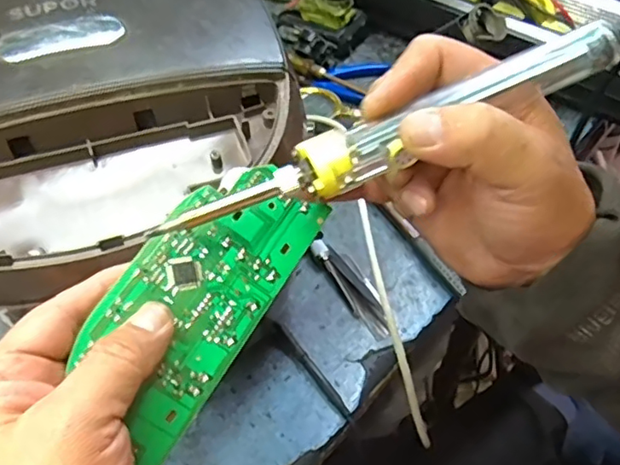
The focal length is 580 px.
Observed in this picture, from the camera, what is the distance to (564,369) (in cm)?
29.5

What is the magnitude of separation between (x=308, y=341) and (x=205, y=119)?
22.8 cm

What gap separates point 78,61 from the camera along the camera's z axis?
12.34 inches

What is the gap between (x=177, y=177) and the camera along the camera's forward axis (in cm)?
31.5

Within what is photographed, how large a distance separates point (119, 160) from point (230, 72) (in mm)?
77

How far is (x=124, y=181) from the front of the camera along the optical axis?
1.034 ft

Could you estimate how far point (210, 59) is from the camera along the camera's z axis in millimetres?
326

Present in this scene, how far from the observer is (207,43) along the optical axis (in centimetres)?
33.2

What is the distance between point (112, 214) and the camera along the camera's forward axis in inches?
12.07

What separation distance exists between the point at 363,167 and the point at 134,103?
0.14 meters

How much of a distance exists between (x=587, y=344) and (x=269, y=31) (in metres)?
0.25

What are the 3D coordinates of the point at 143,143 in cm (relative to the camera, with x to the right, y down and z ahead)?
(-9.0, -4.8, 32.3)

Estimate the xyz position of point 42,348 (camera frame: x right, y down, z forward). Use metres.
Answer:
(-0.109, 0.048, 0.245)

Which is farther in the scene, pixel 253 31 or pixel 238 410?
pixel 238 410

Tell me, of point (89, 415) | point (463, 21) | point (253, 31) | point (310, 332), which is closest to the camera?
point (89, 415)

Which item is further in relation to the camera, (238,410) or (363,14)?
(363,14)

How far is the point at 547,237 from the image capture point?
0.823 ft

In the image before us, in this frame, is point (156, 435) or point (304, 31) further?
point (304, 31)

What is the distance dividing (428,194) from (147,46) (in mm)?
178

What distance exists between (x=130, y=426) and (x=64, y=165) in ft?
0.47

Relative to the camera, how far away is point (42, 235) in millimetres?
300

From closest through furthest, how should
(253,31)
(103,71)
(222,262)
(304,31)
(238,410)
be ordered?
1. (222,262)
2. (103,71)
3. (253,31)
4. (238,410)
5. (304,31)

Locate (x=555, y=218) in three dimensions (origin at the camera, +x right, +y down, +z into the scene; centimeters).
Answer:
(10.5, -0.6, 24.2)
